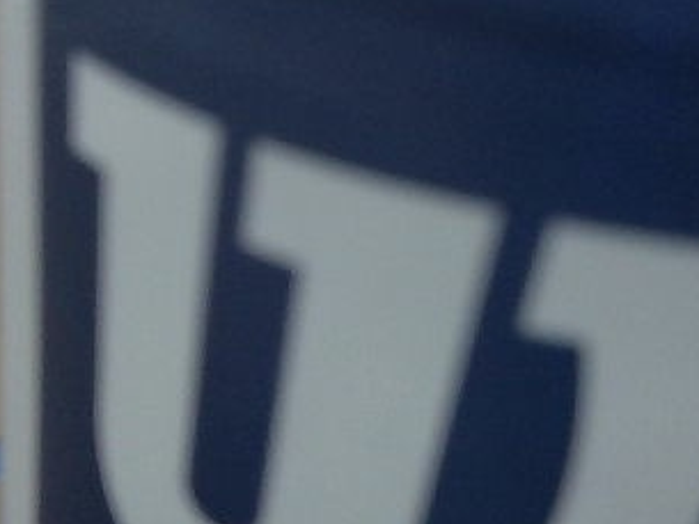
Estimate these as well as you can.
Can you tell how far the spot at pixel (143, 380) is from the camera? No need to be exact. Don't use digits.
eighty-four millimetres
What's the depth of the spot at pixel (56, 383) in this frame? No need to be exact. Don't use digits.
ninety-two millimetres
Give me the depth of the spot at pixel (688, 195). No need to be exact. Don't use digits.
seventy-four millimetres
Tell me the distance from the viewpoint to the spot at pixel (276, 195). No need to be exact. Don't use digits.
seventy-seven millimetres
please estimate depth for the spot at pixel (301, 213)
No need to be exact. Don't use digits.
seventy-seven millimetres
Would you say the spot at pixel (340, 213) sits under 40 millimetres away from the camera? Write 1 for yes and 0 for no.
0
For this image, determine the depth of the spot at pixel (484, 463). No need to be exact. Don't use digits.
seventy-five millimetres
